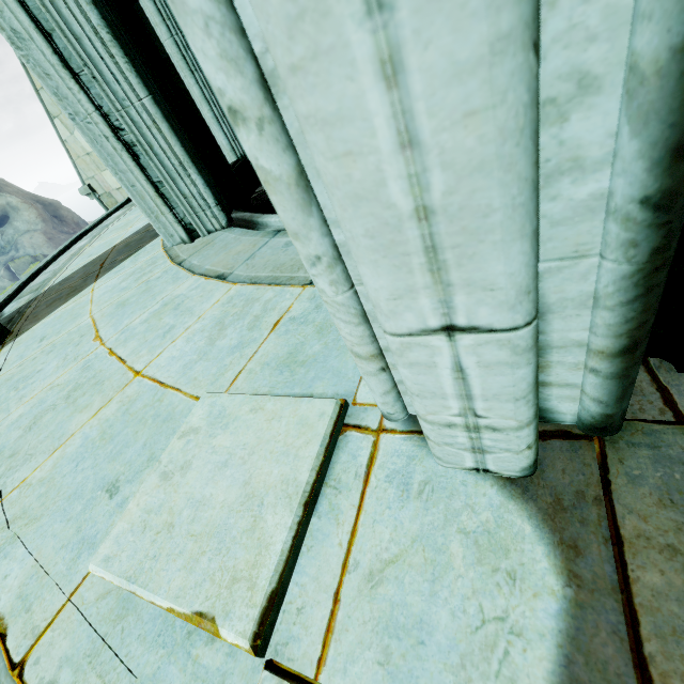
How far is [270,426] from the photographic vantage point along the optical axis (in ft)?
4.51

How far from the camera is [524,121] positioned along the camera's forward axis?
1.28 feet

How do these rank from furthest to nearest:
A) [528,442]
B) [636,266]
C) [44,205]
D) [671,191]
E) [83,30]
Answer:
[44,205] → [83,30] → [528,442] → [636,266] → [671,191]

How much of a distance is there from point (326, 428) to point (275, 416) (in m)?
0.26

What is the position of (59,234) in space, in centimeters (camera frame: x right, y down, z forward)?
(-3012, -1144, 3644)

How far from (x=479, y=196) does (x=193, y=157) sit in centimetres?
375

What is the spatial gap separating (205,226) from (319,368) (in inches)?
116

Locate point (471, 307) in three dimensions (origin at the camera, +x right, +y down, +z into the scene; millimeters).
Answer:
(224, -60, 589)

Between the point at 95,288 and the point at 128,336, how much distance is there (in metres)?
1.90

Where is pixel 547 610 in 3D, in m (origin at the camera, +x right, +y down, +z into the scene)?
(0.47, 0.61, 0.77)

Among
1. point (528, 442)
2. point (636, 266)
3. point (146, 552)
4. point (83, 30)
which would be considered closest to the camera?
point (636, 266)

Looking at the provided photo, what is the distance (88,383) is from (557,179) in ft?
9.39

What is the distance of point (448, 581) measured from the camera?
88 centimetres

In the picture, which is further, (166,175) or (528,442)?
(166,175)

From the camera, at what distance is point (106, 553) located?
124 cm

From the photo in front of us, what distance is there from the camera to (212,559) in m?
1.08

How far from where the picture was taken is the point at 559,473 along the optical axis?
3.13ft

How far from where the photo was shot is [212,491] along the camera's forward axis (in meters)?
1.26

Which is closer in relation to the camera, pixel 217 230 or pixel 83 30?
pixel 83 30

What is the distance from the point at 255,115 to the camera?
615 millimetres

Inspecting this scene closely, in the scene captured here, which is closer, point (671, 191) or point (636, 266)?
point (671, 191)

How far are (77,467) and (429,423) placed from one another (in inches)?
73.5

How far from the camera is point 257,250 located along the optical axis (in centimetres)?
297
